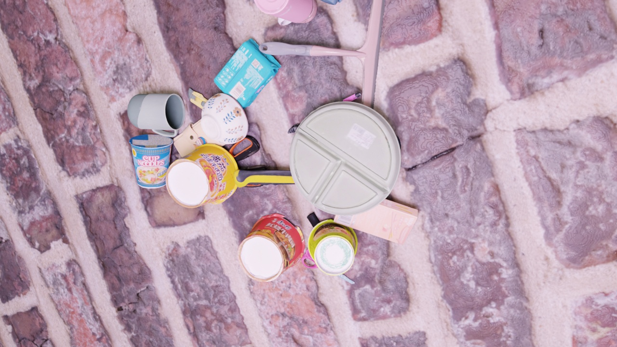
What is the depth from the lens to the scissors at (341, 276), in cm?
101.3
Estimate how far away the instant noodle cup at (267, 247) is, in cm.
99.6
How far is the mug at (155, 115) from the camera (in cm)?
102.9
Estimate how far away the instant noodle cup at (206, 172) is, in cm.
98.2
